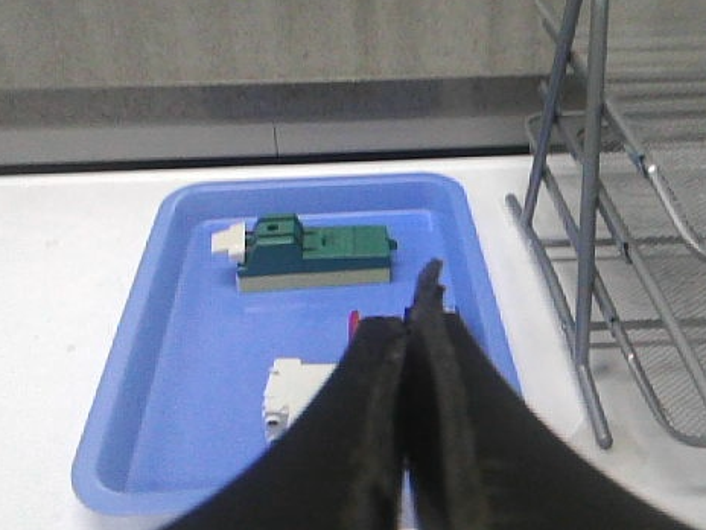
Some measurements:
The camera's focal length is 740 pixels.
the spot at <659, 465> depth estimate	462 millimetres
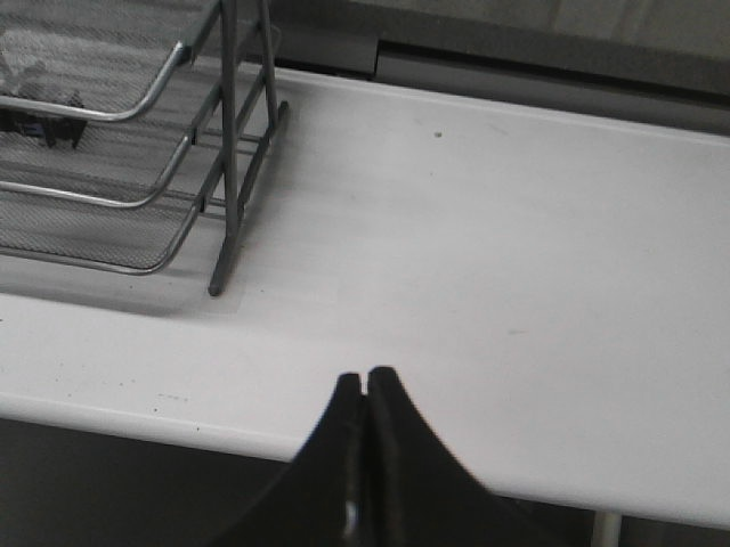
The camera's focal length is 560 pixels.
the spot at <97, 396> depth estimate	378 millimetres
